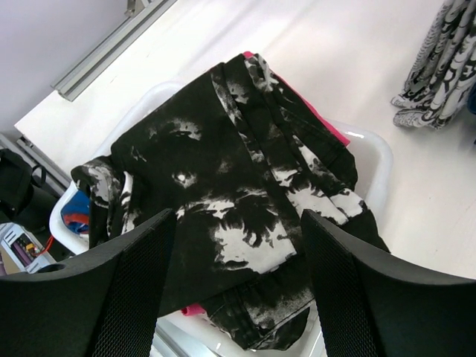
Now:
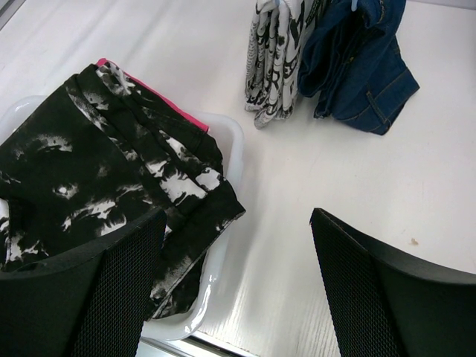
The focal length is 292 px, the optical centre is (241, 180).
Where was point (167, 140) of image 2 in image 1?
[300, 148]
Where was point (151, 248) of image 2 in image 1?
on the gripper
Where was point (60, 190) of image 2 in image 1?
[179, 176]
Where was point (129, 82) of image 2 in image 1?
[272, 78]
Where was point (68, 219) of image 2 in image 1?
[182, 208]
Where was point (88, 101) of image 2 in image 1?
[229, 91]
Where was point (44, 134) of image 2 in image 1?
[179, 118]
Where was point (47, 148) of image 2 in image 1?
[178, 132]
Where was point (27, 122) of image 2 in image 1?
[167, 104]
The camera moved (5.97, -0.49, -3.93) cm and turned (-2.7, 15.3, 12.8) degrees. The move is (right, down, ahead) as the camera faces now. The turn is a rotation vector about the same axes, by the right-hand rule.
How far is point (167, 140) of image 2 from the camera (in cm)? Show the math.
Same point in image 1: (300, 148)
Lens distortion: small
With the camera's turn undone = (300, 148) rotated by (2.7, -15.3, -12.8) degrees = (212, 131)
Disparity in x = 212 - 167 = 45 px
Pixels from centre = 212 - 241 = -29 px
Depth = (focal length * move right - pixels from centre * move ahead) / disparity = (292 * 5.97 - (-29) * (-3.93)) / 45 = (1743.24 - 113.97) / 45 = 1629.27 / 45 = 36.2 cm
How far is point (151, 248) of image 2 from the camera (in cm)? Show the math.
Same point in image 1: it moves with the camera, so can't triangulate
Estimated depth ~ 12.8 cm
